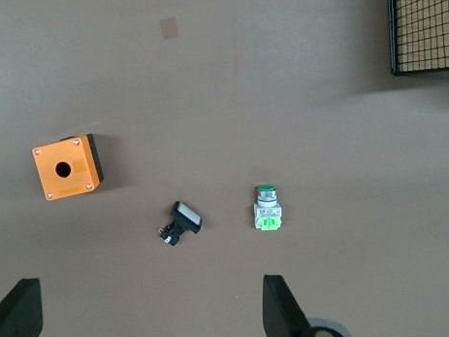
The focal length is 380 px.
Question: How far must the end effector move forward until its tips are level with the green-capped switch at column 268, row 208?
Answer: 38.7 centimeters

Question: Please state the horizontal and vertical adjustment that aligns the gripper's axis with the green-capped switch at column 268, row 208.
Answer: Right: 14.2 centimeters and down: 6.8 centimeters

